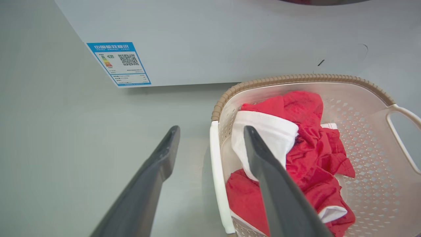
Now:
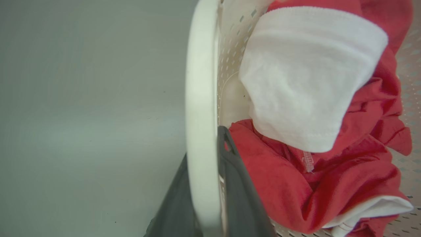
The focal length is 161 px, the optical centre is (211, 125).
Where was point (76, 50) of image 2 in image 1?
[66, 212]
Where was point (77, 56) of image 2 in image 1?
[66, 220]
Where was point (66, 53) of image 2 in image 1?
[54, 216]
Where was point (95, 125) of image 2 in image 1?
out of view
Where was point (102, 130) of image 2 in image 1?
out of view
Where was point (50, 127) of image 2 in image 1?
out of view
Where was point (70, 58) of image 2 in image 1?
[58, 223]
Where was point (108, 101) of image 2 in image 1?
out of view
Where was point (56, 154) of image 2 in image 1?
out of view
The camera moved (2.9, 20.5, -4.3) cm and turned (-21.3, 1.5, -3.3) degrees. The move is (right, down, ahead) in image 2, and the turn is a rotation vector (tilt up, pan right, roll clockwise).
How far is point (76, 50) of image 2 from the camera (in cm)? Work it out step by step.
Match in image 1: (66, 212)
Lens distortion: too large to triangulate
Estimated depth: about 35.2 cm
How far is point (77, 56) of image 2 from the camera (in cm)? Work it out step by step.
Match in image 1: (66, 220)
Lens distortion: too large to triangulate
Estimated depth: about 35.1 cm
